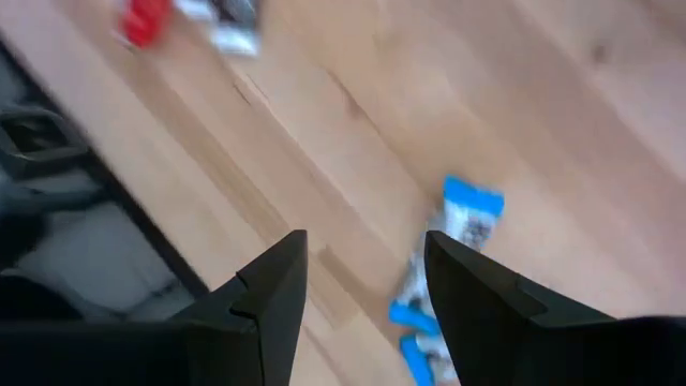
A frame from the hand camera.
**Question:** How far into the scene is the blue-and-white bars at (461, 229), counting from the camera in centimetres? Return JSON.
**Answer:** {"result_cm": 18.3}

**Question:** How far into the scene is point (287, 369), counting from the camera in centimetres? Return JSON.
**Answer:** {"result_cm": 8.2}

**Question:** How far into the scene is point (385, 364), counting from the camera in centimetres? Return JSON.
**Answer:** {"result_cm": 23.7}

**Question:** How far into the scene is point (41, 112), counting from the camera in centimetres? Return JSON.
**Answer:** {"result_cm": 26.4}

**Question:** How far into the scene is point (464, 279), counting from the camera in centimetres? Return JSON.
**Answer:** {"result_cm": 8.1}

